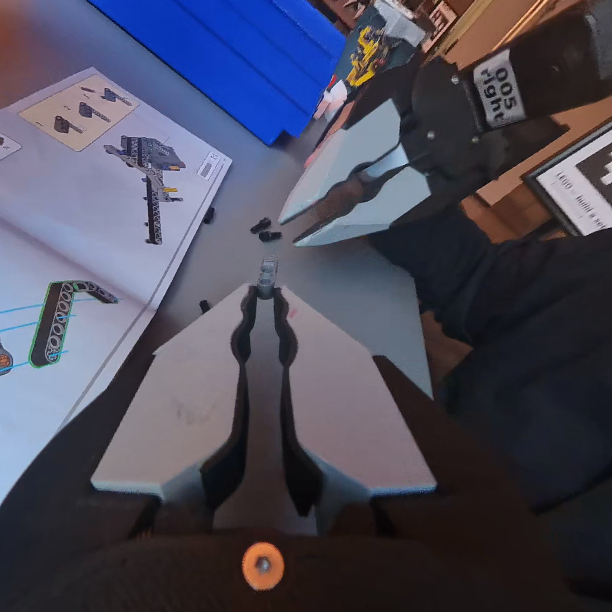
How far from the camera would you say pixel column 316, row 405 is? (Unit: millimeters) 80
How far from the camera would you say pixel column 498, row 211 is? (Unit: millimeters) 5002
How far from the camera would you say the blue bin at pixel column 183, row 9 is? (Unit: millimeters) 318
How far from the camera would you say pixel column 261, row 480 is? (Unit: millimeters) 164
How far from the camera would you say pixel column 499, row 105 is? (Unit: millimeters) 240
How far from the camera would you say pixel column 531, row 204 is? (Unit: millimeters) 4548
